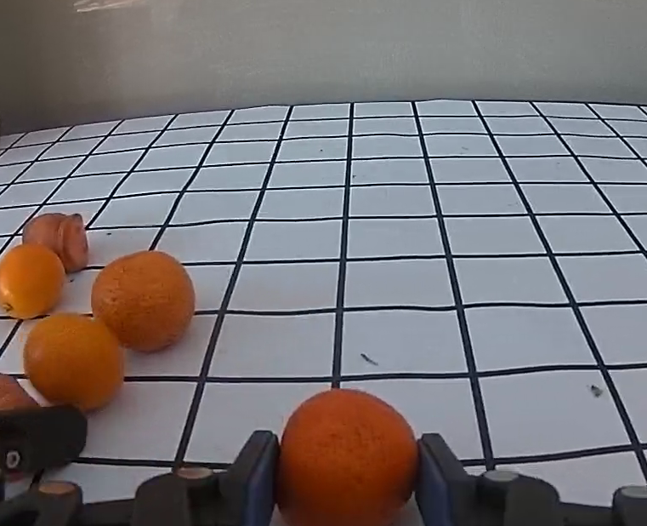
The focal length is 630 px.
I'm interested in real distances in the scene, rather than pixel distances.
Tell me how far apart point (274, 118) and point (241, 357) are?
0.928ft

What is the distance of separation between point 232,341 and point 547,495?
170 millimetres

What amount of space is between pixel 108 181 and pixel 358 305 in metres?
0.217

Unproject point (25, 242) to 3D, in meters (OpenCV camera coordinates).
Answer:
(-0.141, -0.011, 0.278)

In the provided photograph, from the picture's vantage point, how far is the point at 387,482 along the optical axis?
0.126 m

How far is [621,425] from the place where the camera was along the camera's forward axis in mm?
185

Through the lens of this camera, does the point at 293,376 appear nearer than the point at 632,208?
Yes

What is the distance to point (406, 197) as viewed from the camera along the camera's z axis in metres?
0.341

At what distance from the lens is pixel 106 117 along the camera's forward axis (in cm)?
54.5

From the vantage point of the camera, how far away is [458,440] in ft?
0.620

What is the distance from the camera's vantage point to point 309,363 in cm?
22.8

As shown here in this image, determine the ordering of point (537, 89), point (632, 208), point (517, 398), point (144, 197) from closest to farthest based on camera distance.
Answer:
point (517, 398), point (632, 208), point (144, 197), point (537, 89)

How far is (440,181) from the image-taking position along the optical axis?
0.356 meters

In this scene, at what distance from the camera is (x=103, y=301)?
8.87 inches

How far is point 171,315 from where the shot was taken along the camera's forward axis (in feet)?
0.745

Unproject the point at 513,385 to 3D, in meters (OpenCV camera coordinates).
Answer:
(0.065, 0.042, 0.207)

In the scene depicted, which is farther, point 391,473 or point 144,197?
point 144,197

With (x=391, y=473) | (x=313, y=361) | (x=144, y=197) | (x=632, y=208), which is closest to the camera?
(x=391, y=473)

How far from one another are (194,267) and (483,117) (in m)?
0.268

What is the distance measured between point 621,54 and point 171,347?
45.2cm

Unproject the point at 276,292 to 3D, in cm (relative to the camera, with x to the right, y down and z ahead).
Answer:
(-2.0, 1.2, 26.9)

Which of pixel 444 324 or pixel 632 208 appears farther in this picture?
pixel 632 208

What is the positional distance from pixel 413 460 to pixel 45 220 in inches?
8.86
